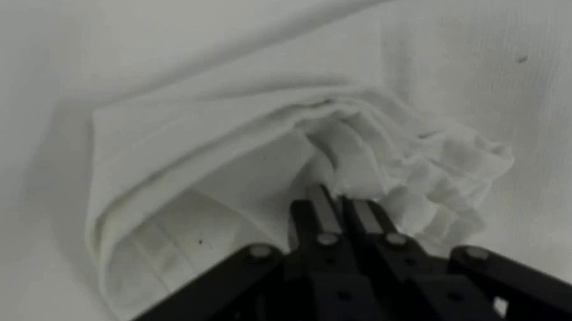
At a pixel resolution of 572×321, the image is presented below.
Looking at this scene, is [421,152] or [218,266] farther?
[421,152]

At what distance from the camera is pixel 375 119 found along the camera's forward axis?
0.173m

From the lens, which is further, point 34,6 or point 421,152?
point 421,152

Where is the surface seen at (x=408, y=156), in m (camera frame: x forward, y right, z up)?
(0.179, 0.045, 0.001)

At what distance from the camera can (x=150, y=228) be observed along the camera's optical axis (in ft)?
0.591

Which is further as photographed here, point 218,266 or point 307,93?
point 307,93

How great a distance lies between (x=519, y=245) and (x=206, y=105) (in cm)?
13.4

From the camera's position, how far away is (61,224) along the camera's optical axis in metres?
0.169

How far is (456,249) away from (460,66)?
0.080 m

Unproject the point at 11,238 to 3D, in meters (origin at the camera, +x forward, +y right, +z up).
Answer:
(0.165, -0.101, -0.029)

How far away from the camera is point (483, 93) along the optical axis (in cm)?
18.5

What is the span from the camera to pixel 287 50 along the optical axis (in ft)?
0.555

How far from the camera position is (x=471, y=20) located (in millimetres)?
177

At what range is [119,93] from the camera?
0.521ft

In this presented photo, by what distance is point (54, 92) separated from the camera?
154 millimetres

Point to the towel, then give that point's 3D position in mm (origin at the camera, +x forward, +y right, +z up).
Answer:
(482, 70), at (183, 73, 34)

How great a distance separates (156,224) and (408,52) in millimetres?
115
